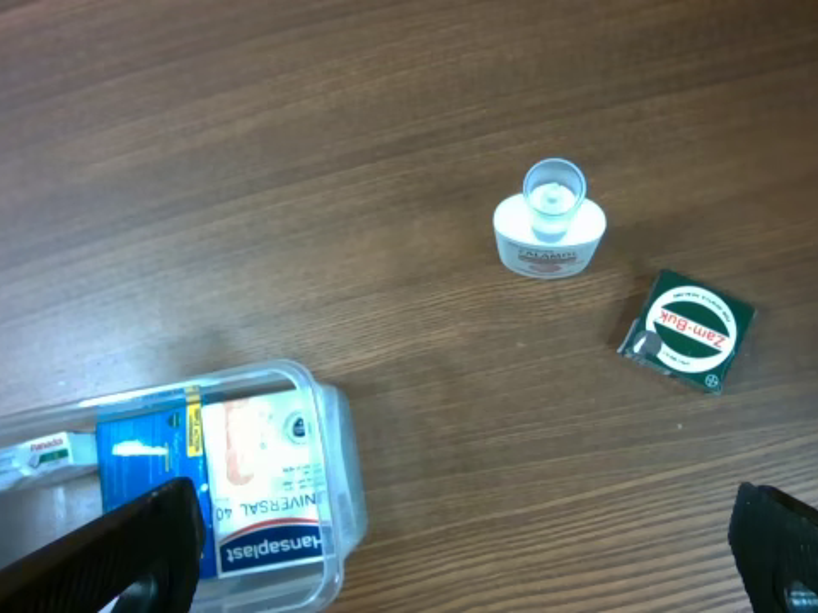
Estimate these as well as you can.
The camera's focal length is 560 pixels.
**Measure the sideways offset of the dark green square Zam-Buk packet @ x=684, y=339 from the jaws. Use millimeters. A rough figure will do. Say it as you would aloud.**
right one hundred twenty-nine millimetres

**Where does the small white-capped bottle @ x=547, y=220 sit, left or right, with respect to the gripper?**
right

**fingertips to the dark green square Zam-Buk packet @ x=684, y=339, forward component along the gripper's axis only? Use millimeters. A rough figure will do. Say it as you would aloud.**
two hundred forty-four millimetres

